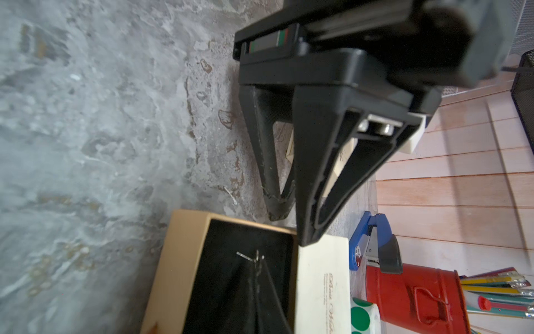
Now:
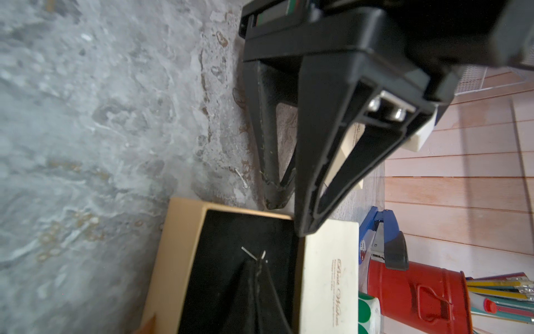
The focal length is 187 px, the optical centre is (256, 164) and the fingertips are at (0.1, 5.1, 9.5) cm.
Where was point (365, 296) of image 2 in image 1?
[363, 303]
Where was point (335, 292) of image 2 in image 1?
[328, 307]
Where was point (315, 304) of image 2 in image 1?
[309, 318]
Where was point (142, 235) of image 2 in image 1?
[133, 261]
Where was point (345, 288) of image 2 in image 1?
[337, 303]
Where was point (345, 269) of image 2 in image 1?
[337, 283]
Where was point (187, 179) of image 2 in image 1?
[176, 202]
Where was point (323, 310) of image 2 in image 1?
[317, 325]
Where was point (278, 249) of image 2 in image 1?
[272, 263]
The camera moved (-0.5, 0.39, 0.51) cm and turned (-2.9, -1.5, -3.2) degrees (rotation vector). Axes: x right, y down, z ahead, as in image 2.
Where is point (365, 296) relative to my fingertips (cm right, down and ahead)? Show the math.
Match in image 1: (363, 303)
Lens distortion: small
Corrected for the turn = (363, 303) rotated by (2.9, 1.5, 3.2) degrees = (358, 296)
Shift in x = 358 - 365 = -7 px, too small to triangulate
Estimated depth ≈ 25.3 cm
Right of the camera ≈ 14.8 cm
Down from the camera ≈ 16.7 cm
From the fingertips = (right, down, depth) - fingertips = (14.8, 16.7, 25.3) - (0.1, 5.1, 9.5) = (14.7, 11.6, 15.8) cm
Between the fingers? no
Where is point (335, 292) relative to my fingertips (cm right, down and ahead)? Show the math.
Match in image 1: (328, 307)
Lens distortion: small, but non-square pixels can throw off triangulation
Estimated depth ≈ 12.7 cm
Right of the camera ≈ 5.4 cm
Down from the camera ≈ 8.1 cm
From the fingertips = (right, down, depth) - fingertips = (5.4, 8.1, 12.7) - (0.1, 5.1, 9.5) = (5.3, 3.0, 3.2) cm
Between the fingers? no
